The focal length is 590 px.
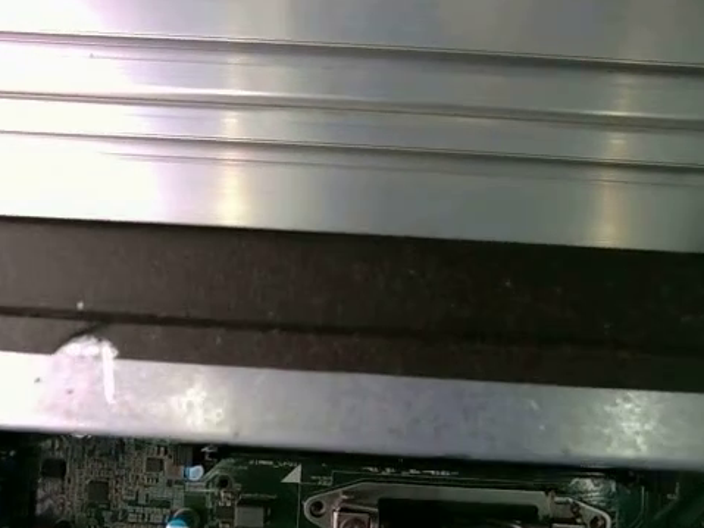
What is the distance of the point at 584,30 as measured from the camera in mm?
226

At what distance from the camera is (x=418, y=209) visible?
228 millimetres

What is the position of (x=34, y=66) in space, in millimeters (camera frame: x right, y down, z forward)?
(-127, -79, 237)

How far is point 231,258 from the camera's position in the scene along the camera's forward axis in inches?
1.97

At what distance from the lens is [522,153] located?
0.225 metres

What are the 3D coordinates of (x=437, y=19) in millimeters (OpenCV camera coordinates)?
(34, -96, 229)

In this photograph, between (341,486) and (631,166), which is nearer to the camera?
(341,486)

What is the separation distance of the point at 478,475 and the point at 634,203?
12.0cm

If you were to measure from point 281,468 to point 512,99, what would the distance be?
6.36 inches

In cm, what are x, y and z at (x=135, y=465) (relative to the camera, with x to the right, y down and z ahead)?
(-7.3, 6.8, 19.7)

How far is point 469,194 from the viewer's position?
0.745 feet

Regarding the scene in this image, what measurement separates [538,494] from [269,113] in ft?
0.559

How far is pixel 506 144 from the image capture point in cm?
22.6

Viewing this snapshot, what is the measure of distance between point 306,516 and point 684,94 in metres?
0.211

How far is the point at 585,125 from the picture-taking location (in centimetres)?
22.5

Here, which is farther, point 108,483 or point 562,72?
point 562,72

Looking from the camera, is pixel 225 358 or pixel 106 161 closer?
pixel 225 358

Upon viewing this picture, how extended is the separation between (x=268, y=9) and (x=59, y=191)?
0.110 meters

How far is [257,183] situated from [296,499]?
11.8 centimetres

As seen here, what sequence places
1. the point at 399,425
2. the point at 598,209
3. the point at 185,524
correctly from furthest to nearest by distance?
the point at 598,209
the point at 185,524
the point at 399,425

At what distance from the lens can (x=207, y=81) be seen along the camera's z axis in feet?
0.765

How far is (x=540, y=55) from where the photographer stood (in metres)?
0.225

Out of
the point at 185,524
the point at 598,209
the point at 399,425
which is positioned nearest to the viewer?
the point at 399,425
